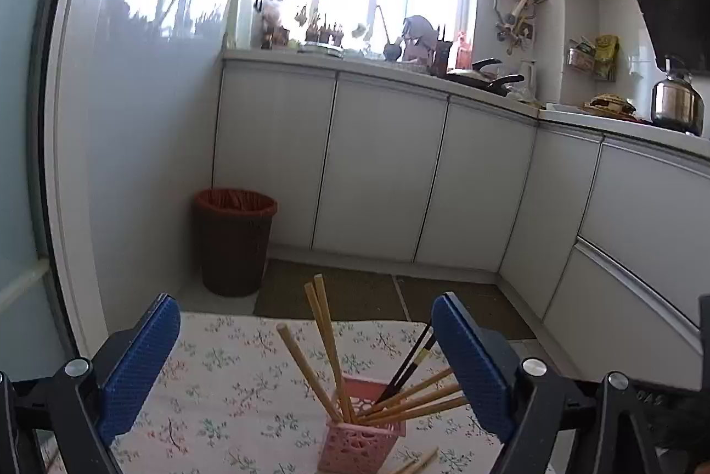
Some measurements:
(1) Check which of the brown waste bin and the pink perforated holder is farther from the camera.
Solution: The brown waste bin lies farther out.
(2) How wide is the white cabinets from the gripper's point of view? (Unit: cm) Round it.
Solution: My estimate is 39 centimeters.
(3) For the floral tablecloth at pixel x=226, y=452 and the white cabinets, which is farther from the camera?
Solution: The white cabinets are the more distant one.
